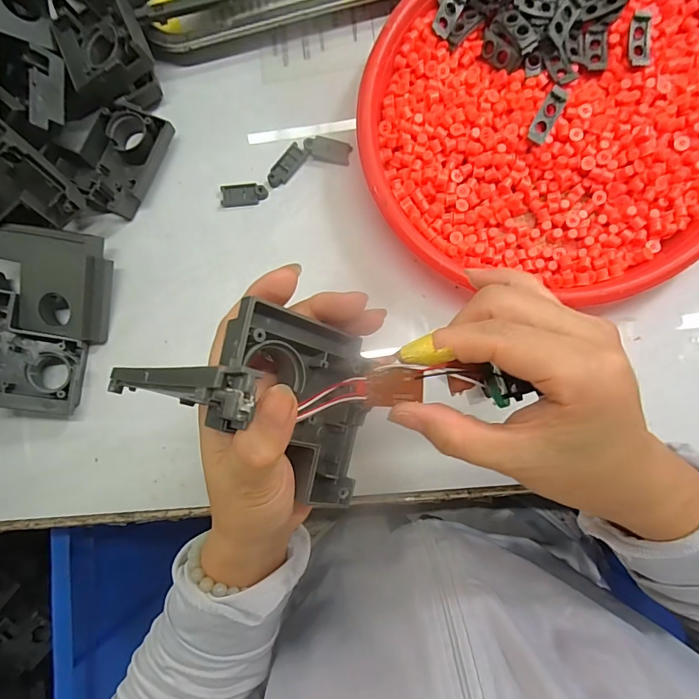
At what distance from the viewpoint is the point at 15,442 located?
32.4 cm

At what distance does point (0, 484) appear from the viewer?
0.321 meters

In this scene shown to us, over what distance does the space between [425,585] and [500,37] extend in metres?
0.357

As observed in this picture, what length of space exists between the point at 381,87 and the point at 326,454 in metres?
0.261

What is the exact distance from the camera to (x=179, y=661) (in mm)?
232

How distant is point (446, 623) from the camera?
200 mm

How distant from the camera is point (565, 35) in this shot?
319 millimetres

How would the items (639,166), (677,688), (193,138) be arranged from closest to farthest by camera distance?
(677,688)
(639,166)
(193,138)

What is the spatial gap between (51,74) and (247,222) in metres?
0.162

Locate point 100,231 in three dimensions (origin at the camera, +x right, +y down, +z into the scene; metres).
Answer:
(-0.195, -0.088, 0.342)

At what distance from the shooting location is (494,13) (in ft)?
1.070

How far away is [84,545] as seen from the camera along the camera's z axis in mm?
417

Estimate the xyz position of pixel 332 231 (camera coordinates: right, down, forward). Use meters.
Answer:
(-0.014, -0.084, 0.333)

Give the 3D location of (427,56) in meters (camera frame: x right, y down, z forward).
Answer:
(0.053, -0.198, 0.325)

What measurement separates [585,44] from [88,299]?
0.392 m

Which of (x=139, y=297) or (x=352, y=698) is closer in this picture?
(x=352, y=698)

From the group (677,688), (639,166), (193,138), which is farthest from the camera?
(193,138)

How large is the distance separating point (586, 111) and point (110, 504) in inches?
17.42

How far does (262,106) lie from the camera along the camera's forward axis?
354 mm

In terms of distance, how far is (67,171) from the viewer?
347 millimetres

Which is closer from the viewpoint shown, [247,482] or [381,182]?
[247,482]

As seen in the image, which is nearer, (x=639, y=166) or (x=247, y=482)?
(x=247, y=482)

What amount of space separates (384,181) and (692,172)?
19.7 cm
